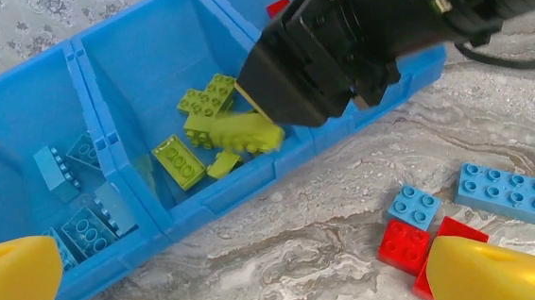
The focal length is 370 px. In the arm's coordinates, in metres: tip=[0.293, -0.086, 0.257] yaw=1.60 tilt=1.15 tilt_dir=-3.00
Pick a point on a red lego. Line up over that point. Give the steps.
Red lego: pixel (406, 242)
Where the gripper would land: below the picture
Offset right in the picture ~ 0.081 m
Offset up in the picture ~ 0.079 m
Picture right, in the arm's axes = (cos(yaw), sin(yaw)) = (cos(1.60), sin(1.60)) = (-0.029, 1.000)
Picture up, in the arm's axes = (-sin(yaw), cos(yaw)) = (-1.000, -0.029)
Move = offset right * picture right + offset up * picture up = 0.081 * (-0.029, 1.000) + 0.079 * (-1.000, -0.029) = (-0.081, 0.079) m
Target = tip + move = (0.293, -0.086) + (-0.081, 0.079) = (0.212, -0.007) m
Length of the move = sqrt((-0.081)**2 + 0.079**2) = 0.113 m
Lined up before the move (within 0.02 m)? 0.113 >= 0.02, so no
